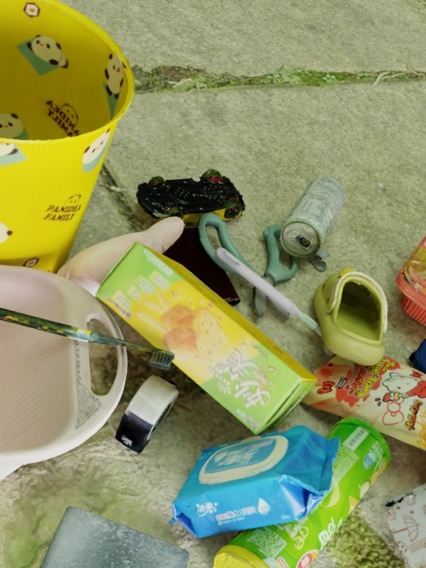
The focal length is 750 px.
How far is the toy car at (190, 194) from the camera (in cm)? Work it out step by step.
Endpoints: (139, 205), (240, 192)
Actual size ≈ 13.2 cm
Size in pixels = √((240 - 139)² + (205 - 192)²) = 102 px
Distance from the camera = focal length · actual size / size in pixels = 750 · 13.2 / 102 = 97.1 cm
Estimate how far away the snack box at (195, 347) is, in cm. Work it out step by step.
Endpoints: (118, 262), (291, 411)
Actual size ≈ 23.2 cm
Size in pixels = √((291 - 118)² + (411 - 262)²) = 228 px
Distance from the camera = focal length · actual size / size in pixels = 750 · 23.2 / 228 = 76.3 cm
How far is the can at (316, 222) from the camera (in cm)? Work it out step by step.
Endpoints: (330, 177), (294, 256)
Actual size ≈ 11.7 cm
Size in pixels = √((330 - 294)² + (256 - 177)²) = 87 px
Distance from the camera = focal length · actual size / size in pixels = 750 · 11.7 / 87 = 100.9 cm
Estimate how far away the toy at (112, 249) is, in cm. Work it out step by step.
Endpoints: (73, 281), (180, 218)
Actual size ≈ 13.5 cm
Size in pixels = √((180 - 73)² + (281 - 218)²) = 124 px
Distance from the camera = focal length · actual size / size in pixels = 750 · 13.5 / 124 = 81.7 cm
